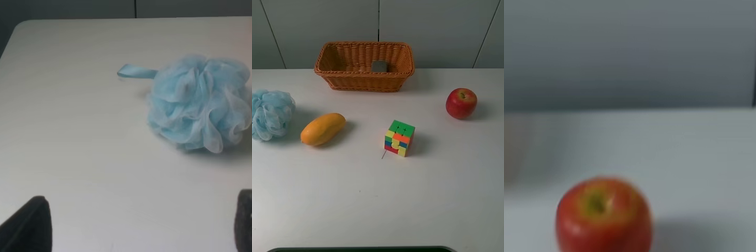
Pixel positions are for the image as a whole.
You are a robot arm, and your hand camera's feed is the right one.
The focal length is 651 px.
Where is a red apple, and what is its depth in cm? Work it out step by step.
Pixel: (603, 227)
Edge pixels: (555, 228), (652, 228)
Size in pixels = 652 - 555 = 97 px
Actual size ≈ 7.4 cm
Depth = focal length * actual size / size in pixels = 651 * 7.4 / 97 = 49.7 cm
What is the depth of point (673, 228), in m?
0.576
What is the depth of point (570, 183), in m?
0.625
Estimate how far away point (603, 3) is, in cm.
72.1
